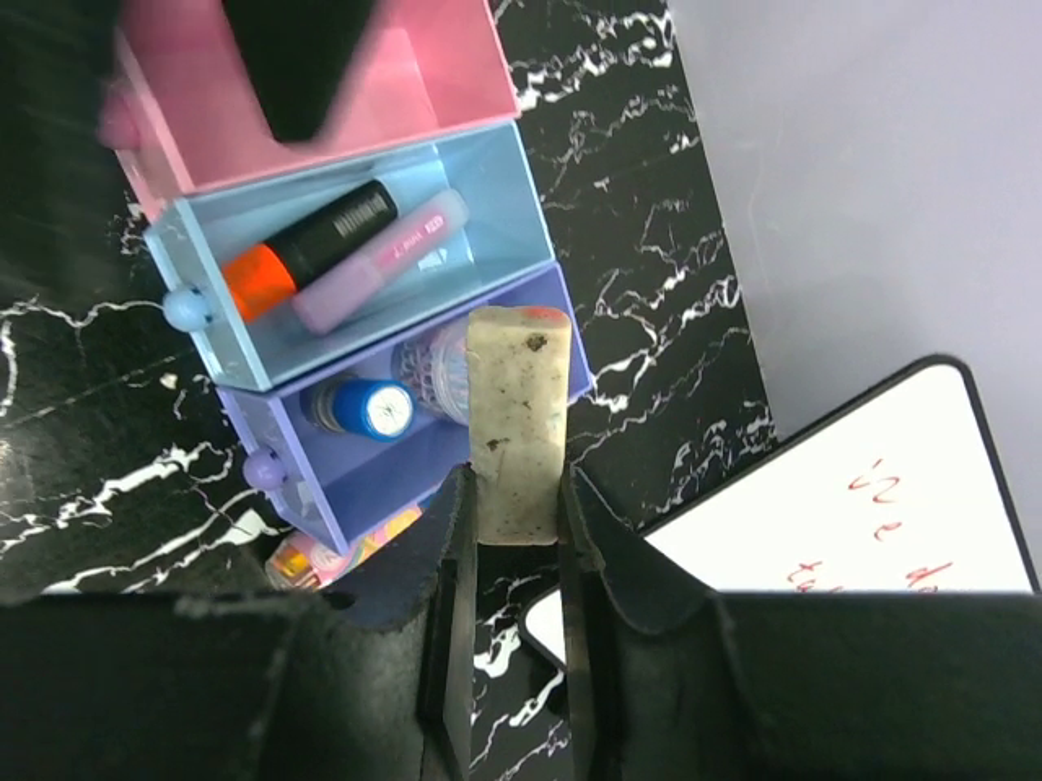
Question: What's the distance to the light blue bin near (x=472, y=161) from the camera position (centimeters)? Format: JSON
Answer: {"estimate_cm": 34.9}

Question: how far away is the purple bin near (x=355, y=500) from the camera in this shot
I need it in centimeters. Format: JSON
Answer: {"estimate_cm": 30.6}

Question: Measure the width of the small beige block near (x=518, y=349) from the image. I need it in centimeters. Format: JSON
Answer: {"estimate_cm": 1.9}

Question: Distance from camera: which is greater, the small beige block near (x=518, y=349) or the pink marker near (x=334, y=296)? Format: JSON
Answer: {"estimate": "pink marker"}

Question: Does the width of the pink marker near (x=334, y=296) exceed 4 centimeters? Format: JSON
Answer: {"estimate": false}

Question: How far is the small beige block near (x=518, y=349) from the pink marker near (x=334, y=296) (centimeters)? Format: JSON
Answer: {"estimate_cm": 21.9}

